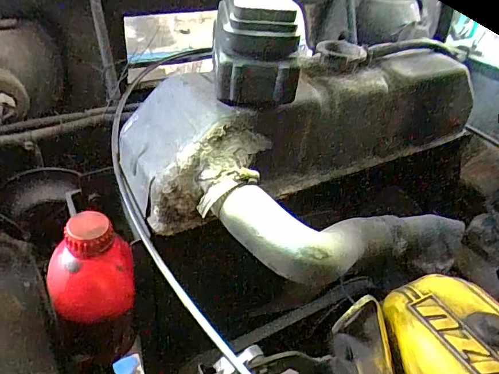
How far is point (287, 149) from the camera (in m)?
0.437
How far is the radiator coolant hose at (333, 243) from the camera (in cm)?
44.3
